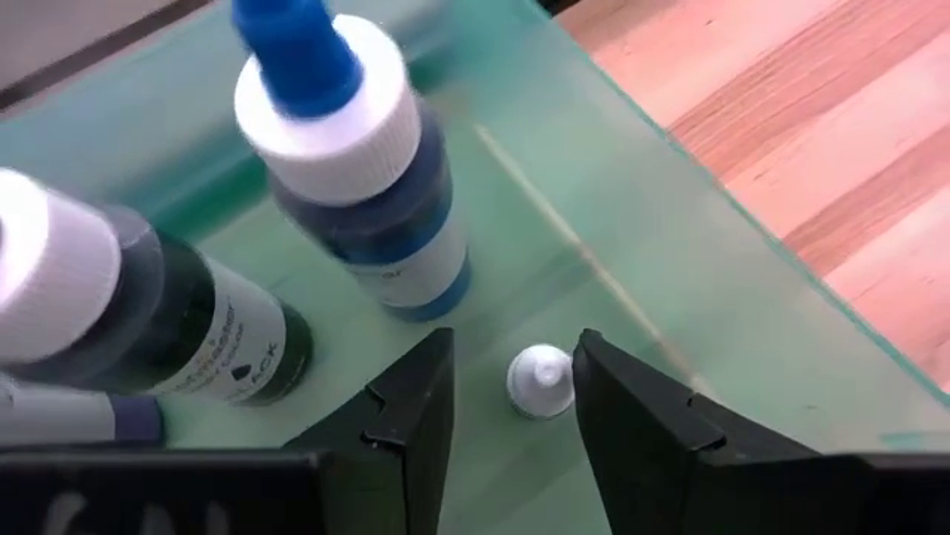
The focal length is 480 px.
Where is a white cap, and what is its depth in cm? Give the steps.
Pixel: (61, 253)
Opposite edges: (60, 195), (60, 349)
Apparent span = 349 - 195 = 154 px
True span ~ 2.5 cm
Depth = focal length * true span / apparent span = 480 * 2.5 / 154 = 7.8 cm
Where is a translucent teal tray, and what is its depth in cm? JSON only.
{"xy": [621, 250], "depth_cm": 16.4}
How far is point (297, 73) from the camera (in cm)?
6.5
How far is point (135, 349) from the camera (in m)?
0.086
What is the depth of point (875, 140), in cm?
17.2
